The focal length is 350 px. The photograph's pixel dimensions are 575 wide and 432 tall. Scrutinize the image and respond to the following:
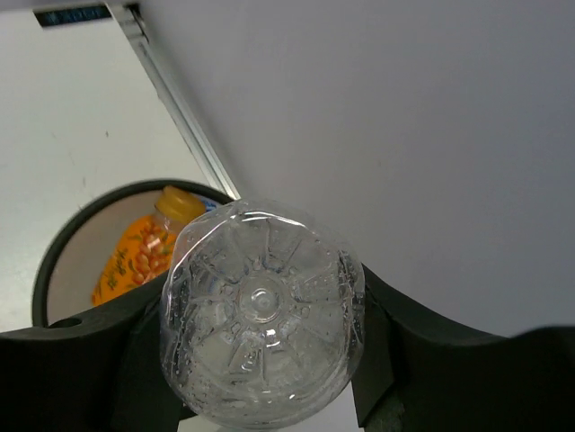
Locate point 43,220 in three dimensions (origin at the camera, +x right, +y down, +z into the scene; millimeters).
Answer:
(-333, -1, 475)

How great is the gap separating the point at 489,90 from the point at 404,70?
0.07m

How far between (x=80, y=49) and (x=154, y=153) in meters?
0.20

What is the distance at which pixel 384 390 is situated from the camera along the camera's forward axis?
75 mm

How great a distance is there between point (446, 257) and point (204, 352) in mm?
300

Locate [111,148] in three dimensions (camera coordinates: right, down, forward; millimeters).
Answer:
(-270, -113, 537)

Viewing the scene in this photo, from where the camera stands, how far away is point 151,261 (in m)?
0.28

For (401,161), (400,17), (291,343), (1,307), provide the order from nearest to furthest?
(291,343)
(400,17)
(401,161)
(1,307)

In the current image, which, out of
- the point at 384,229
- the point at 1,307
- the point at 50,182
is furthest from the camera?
the point at 50,182

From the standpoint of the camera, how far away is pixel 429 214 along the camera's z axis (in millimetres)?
333

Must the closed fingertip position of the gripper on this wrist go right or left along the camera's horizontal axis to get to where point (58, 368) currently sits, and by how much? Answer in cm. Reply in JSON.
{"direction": "left", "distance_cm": 2.8}

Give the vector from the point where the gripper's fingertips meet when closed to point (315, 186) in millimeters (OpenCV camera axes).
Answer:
(42, -61, 306)

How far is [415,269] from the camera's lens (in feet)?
1.24

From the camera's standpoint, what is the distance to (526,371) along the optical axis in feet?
0.12

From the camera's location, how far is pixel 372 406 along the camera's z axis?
0.09 meters

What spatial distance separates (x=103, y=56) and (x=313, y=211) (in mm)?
431

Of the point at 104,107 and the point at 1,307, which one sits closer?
the point at 1,307

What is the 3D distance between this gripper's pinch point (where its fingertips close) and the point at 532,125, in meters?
0.21

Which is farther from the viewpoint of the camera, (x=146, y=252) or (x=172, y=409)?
(x=146, y=252)

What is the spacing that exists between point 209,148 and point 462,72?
1.469ft

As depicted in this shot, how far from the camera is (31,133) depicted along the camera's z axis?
497 millimetres

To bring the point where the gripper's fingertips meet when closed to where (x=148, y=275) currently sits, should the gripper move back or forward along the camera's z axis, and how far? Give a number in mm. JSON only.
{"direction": "forward", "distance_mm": 129}

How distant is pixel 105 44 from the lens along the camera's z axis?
0.58 metres

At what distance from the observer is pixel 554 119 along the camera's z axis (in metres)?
0.22

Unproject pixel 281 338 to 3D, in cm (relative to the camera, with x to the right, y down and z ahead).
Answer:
(-0.2, 3.2, 9.7)

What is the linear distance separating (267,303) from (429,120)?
0.26 meters

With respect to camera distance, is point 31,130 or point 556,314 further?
point 31,130
